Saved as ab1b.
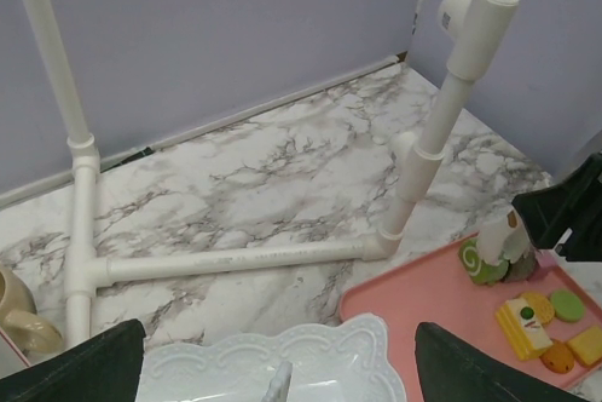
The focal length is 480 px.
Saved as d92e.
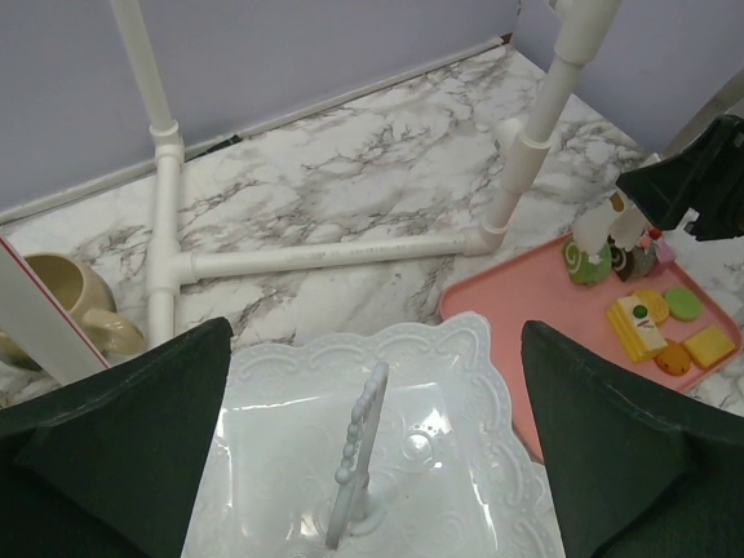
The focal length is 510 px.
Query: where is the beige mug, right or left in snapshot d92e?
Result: left
